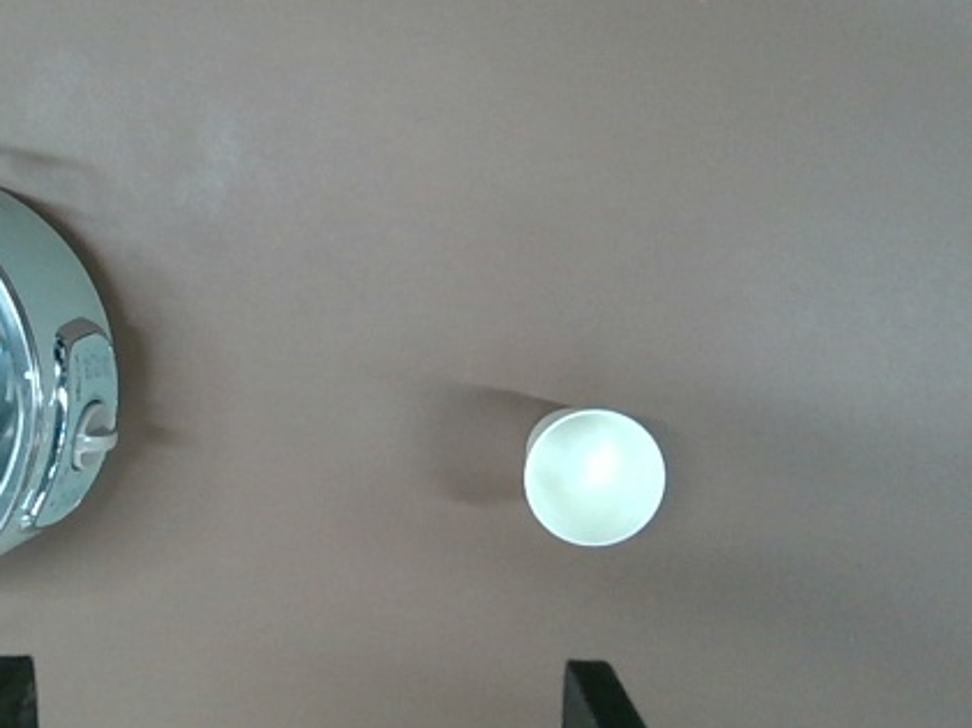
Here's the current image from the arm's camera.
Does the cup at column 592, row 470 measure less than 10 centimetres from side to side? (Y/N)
Y
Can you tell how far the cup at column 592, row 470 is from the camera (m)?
0.496
